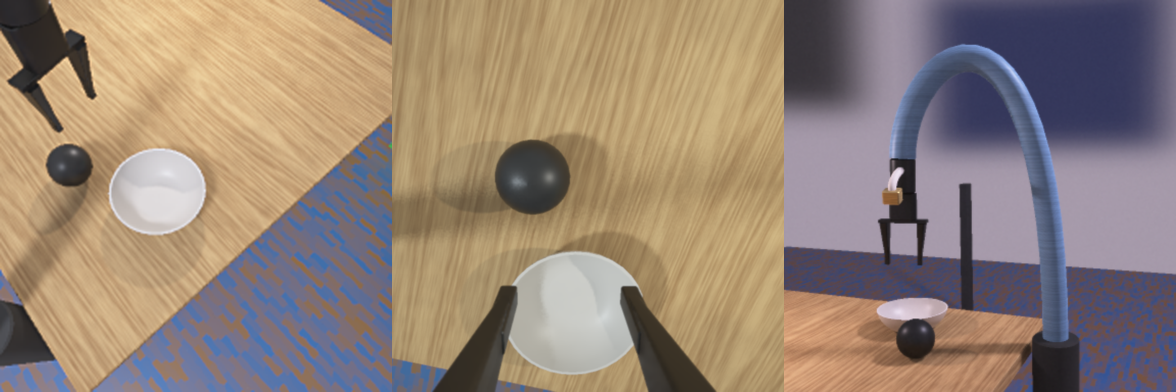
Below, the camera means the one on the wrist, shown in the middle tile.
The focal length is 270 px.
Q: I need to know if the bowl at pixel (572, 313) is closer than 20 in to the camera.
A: yes
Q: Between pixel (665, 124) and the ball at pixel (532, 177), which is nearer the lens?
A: the ball at pixel (532, 177)
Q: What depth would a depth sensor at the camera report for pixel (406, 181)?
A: approximately 10.7 in
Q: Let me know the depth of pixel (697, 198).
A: approximately 12.4 in
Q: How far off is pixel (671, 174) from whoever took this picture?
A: approximately 12.0 in
